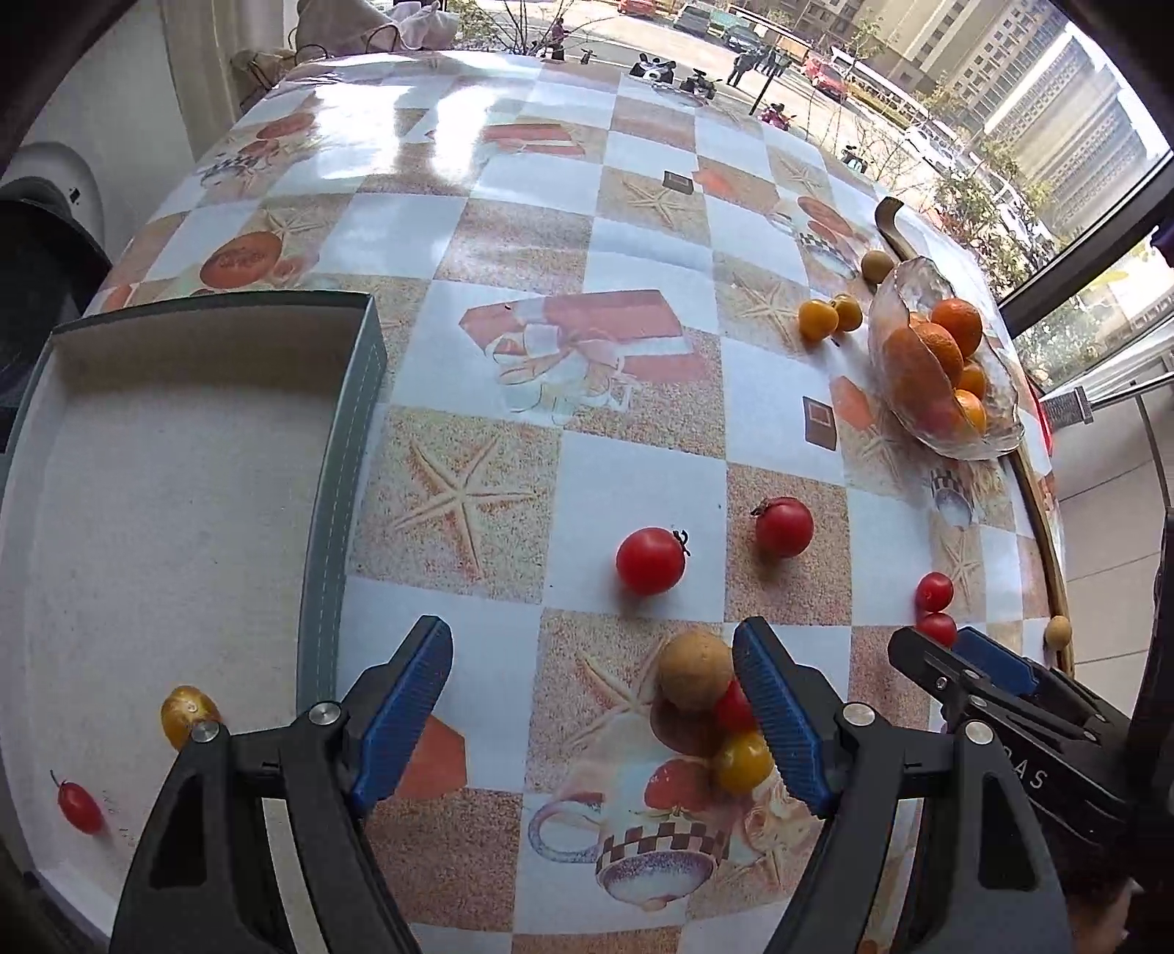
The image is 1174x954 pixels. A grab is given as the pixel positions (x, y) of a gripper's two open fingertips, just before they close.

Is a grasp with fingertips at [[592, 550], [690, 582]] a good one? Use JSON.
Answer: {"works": true}

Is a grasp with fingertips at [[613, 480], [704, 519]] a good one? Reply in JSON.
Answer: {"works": false, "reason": "misses"}

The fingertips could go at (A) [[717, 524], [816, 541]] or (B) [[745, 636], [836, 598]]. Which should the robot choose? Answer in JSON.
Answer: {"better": "A", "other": "misses"}

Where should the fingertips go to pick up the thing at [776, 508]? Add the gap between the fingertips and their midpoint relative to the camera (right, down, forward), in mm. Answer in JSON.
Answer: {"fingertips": [[748, 478], [790, 589]], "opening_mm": 46, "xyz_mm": [69, 12, 165]}

